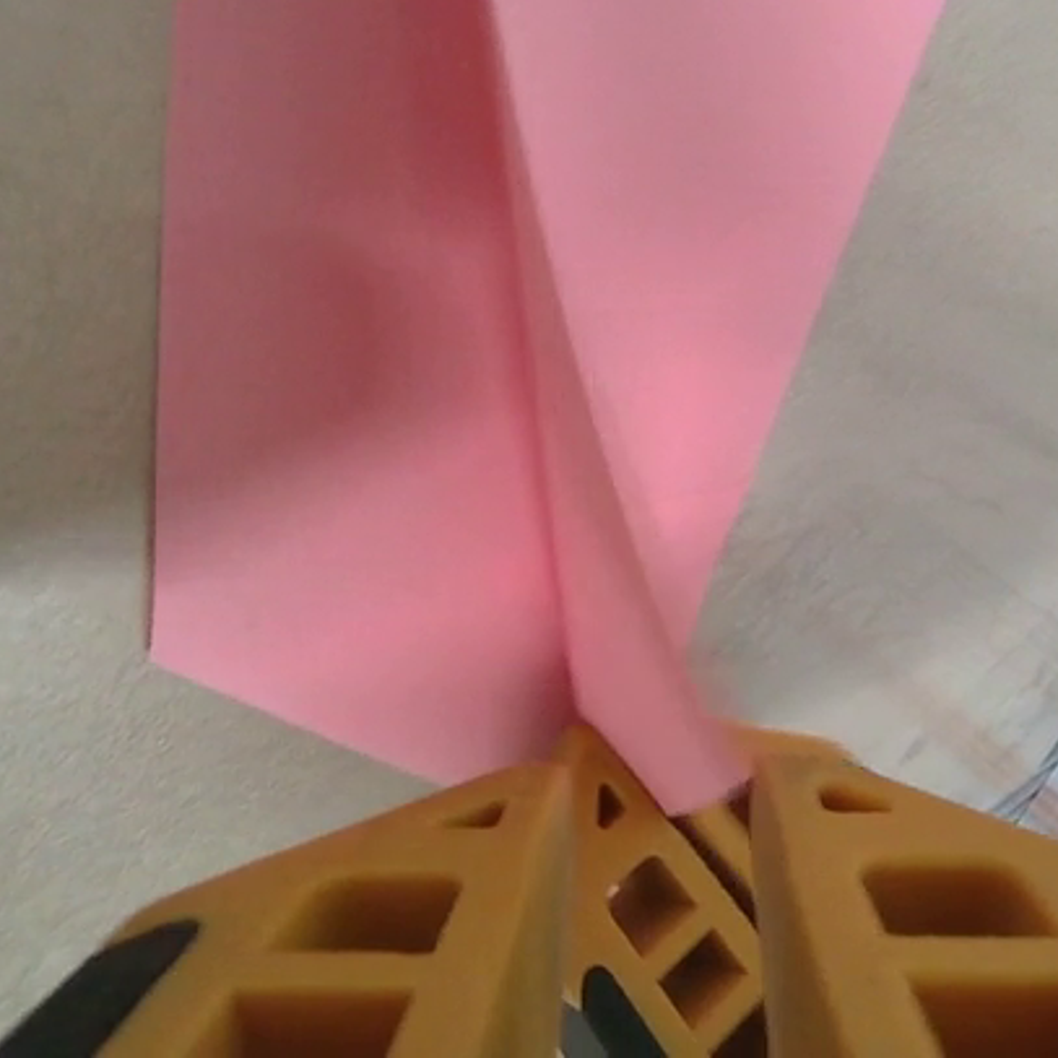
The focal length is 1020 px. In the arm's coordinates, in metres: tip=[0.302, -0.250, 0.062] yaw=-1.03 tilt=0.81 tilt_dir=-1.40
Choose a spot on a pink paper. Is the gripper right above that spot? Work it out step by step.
Pink paper: pixel (606, 201)
Going straight down, the gripper lands at: (378, 530)
Gap right in the picture ≈ 0.035 m
Gap up in the picture ≈ 0.031 m
Picture right, in the arm's axes = (cos(yaw), sin(yaw)) = (cos(-1.03), sin(-1.03)) = (0.515, -0.857)
Picture up, in the arm's axes = (-sin(yaw), cos(yaw)) = (0.857, 0.515)
Move = gap right · picture right + gap up · picture up = 0.035 · (0.515, -0.857) + 0.031 · (0.857, 0.515) = (0.045, -0.014) m
Target = tip + move = (0.302, -0.250) + (0.045, -0.014) = (0.347, -0.264) m
Distance to move = √(0.045² + (-0.014)²) = 0.047 m
Lined up (within 0.02 m)? 0.047 ≥ 0.02, so no
